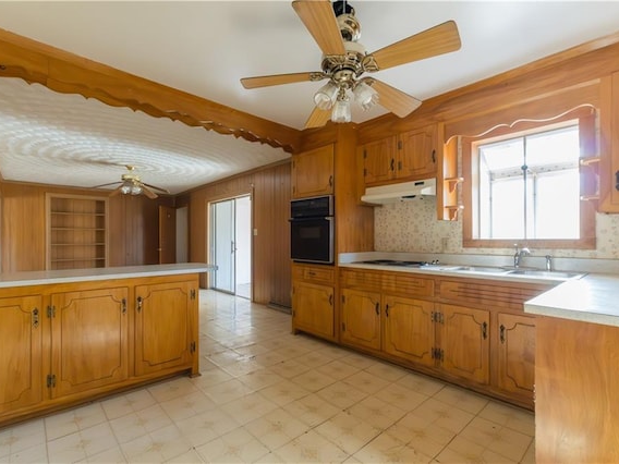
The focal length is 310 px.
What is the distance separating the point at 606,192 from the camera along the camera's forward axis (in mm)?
2048

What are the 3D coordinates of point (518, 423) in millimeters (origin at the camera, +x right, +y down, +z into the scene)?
(1357, 1246, 2032)

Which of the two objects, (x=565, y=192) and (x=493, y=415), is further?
(x=565, y=192)

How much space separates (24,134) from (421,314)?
16.0 feet

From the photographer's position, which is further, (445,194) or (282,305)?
(282,305)

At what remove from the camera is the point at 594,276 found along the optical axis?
2.14 metres

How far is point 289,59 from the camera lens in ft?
7.25

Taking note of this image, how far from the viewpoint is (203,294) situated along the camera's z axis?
6502 millimetres

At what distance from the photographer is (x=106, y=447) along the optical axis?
5.68ft

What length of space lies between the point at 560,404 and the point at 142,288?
8.44ft

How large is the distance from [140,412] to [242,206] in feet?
16.9

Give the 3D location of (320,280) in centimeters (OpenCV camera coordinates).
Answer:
(13, 57, 358)

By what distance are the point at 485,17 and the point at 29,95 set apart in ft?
11.9

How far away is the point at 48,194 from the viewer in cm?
686

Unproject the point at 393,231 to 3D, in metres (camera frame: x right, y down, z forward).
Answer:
(0.98, -0.01, 3.59)

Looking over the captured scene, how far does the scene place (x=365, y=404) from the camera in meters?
2.24

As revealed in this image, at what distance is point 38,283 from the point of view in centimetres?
194

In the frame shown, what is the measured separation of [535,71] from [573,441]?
7.92 ft

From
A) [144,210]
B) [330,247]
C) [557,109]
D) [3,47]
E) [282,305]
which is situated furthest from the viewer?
[144,210]

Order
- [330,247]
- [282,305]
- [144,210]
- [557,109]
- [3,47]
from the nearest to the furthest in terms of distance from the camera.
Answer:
[3,47], [557,109], [330,247], [282,305], [144,210]

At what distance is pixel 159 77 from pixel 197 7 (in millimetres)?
933

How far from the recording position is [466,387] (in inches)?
96.2
